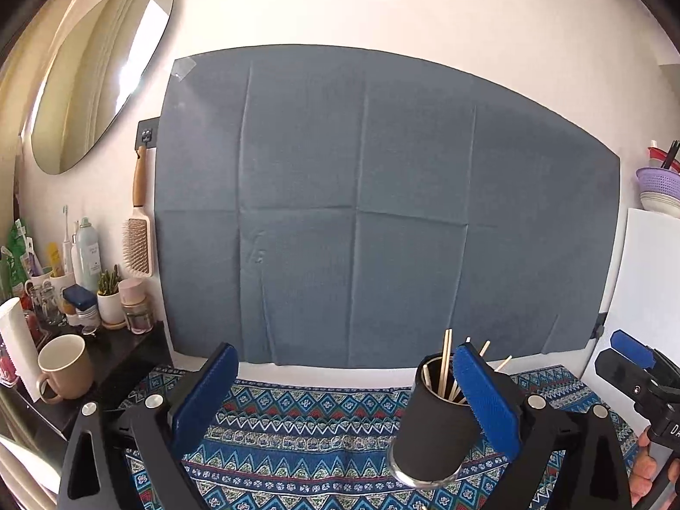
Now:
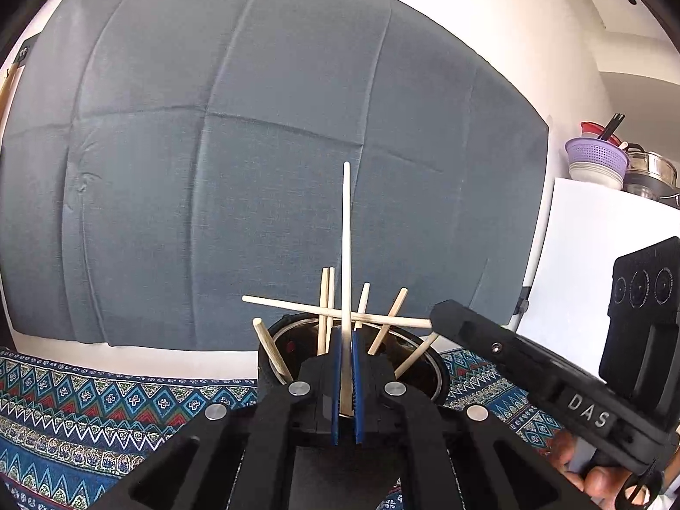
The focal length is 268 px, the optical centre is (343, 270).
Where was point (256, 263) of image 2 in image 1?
[395, 311]
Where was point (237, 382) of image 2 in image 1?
[377, 390]
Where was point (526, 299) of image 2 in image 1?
[602, 324]
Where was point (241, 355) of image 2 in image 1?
[379, 372]
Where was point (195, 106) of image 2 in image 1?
[345, 206]
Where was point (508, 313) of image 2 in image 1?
[585, 338]
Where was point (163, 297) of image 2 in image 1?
[327, 334]
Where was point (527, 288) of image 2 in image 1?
[604, 314]
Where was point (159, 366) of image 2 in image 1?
[319, 379]
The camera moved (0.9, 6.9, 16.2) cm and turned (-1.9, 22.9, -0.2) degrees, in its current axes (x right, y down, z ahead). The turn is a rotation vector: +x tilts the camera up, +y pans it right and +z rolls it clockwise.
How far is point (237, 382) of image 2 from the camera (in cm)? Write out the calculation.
Match in image 1: (377, 390)
Lens distortion: too large to triangulate
Depth ~ 29.9 cm
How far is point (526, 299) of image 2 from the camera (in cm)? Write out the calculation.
Match in image 1: (602, 324)
Lens distortion: too large to triangulate
Depth ~ 68.7 cm
